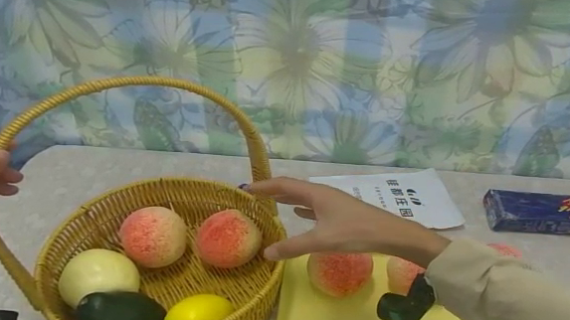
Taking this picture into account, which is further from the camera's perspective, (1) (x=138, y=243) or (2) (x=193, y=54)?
(2) (x=193, y=54)

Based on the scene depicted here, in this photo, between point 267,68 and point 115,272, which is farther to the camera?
point 267,68

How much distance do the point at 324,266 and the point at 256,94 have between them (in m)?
0.32

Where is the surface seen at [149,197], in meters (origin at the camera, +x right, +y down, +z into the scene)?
(-0.163, 0.051, 0.598)

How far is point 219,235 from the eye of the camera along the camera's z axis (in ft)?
1.76

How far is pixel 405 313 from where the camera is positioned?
38.0 cm

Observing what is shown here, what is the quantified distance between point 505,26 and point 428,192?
0.885 ft

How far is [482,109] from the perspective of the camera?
670mm

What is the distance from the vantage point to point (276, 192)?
43.8 centimetres

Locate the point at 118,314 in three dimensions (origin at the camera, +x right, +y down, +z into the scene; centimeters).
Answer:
(-14.8, 15.6, 43.8)

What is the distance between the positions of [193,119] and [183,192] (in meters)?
0.19

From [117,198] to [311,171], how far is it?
0.28 m

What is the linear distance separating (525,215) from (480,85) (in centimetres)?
20.6

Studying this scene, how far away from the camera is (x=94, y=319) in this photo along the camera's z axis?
436mm

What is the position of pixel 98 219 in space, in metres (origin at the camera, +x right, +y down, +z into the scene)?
(-0.216, 0.079, 0.579)

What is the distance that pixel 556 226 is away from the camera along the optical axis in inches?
24.06

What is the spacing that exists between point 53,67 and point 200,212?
0.35m

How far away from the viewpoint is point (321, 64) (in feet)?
2.21

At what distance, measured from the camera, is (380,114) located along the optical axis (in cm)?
69.3

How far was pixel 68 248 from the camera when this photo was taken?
1.781 feet
